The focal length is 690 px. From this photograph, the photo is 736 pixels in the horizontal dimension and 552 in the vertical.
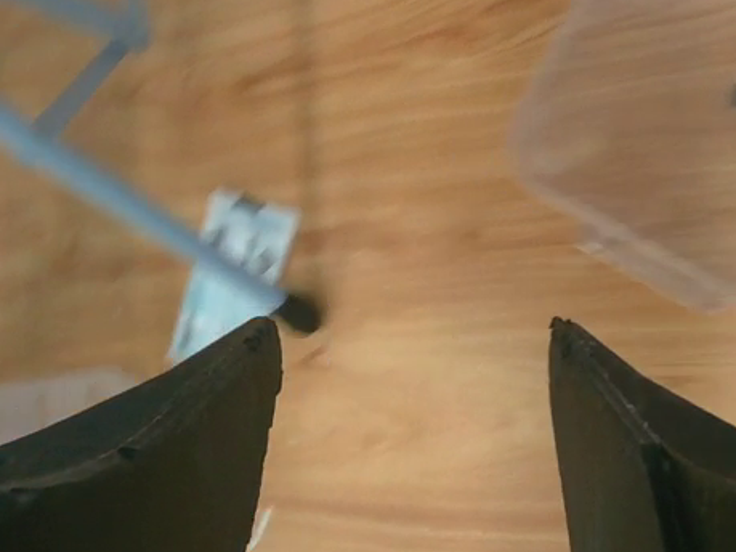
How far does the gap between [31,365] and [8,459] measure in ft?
1.44

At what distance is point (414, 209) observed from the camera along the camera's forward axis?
34.9 centimetres

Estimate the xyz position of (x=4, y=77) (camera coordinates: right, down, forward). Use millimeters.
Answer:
(-257, -141, 508)

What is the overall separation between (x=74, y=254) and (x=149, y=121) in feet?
0.33

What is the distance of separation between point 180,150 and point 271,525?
0.734 ft

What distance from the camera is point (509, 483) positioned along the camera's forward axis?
0.32 meters

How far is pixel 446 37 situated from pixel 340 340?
0.544ft

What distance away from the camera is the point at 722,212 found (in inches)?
11.00

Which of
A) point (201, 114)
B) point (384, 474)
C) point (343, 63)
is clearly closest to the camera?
point (384, 474)

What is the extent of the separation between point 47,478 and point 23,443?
0.02 m

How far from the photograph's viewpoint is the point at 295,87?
1.272ft

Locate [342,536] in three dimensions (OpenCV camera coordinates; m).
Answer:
(-0.012, 0.134, 0.361)

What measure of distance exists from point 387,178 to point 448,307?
75 mm

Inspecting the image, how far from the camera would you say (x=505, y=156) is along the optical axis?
32.7 centimetres

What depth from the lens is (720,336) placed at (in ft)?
0.91

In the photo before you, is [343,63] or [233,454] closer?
[233,454]

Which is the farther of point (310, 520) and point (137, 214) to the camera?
point (310, 520)

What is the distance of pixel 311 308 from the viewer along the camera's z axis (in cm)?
36.5

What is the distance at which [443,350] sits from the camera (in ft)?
1.11

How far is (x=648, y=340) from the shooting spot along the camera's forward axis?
292 millimetres

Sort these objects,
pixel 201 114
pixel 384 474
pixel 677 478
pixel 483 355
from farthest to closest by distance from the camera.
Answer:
pixel 201 114, pixel 384 474, pixel 483 355, pixel 677 478

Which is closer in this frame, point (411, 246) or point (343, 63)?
point (411, 246)

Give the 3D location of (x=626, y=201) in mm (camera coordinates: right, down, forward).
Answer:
(116, -33, 299)
